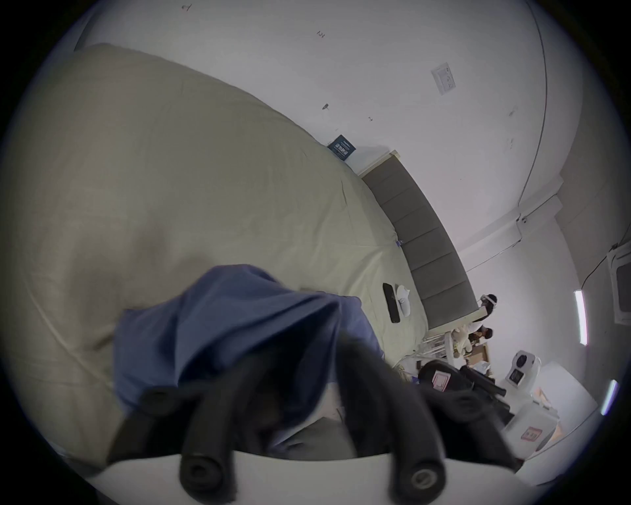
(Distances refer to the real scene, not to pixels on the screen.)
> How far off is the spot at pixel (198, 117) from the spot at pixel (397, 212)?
42.3in
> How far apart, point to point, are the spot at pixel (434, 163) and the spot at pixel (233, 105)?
66.6in
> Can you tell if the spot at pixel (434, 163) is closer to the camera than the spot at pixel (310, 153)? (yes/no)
No
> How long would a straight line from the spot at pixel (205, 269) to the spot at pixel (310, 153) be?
27.2in
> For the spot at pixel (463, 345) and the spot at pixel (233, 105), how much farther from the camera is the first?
7.7in
